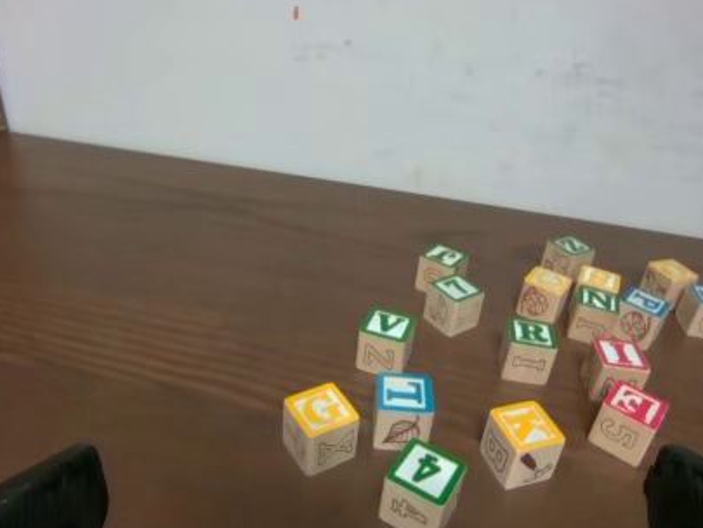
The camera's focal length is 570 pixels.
**what depth is the animal-picture cube at pixel [424, 478] at
Tell me briefly.**
Close to 260mm.

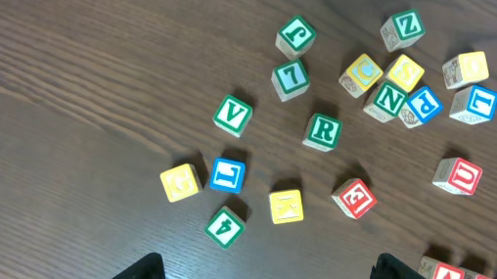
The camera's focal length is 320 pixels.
**what depth is the animal-picture cube at pixel [297, 33] at
Tell me briefly.**
Close to 328mm.

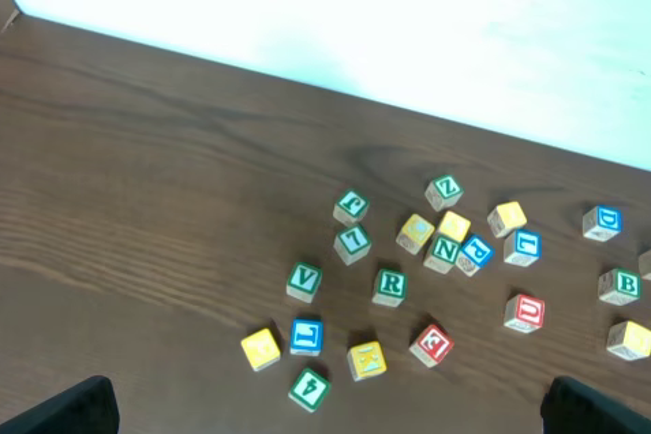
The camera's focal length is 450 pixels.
**what depth is the yellow cube at pixel [258, 345] at
Tell me briefly.**
Close to 438mm.

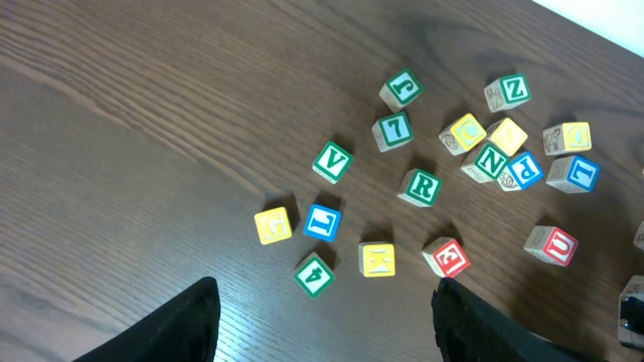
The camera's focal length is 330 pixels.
**what depth is the yellow cube at pixel [272, 220] at
Tell me briefly.**
Close to 314mm.

